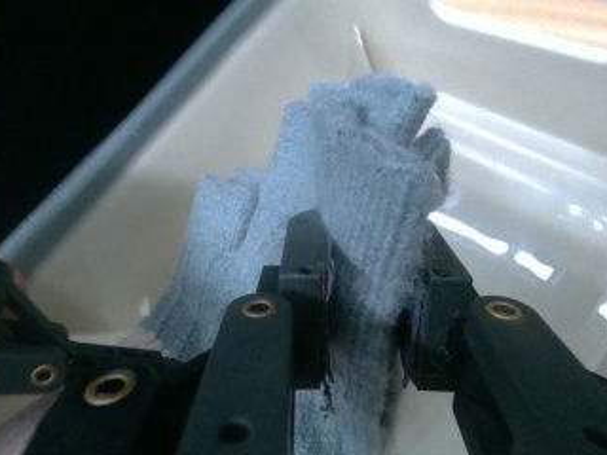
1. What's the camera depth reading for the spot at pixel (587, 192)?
The camera is 17.4 cm from the spot at pixel (587, 192).
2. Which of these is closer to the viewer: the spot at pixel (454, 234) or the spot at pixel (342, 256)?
Should be the spot at pixel (342, 256).
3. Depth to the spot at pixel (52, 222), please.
It's about 17.5 cm away.
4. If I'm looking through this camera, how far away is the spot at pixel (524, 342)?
About 6.2 cm.
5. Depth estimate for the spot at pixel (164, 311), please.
I'd estimate 17.4 cm.
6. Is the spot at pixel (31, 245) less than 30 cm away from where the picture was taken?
Yes.
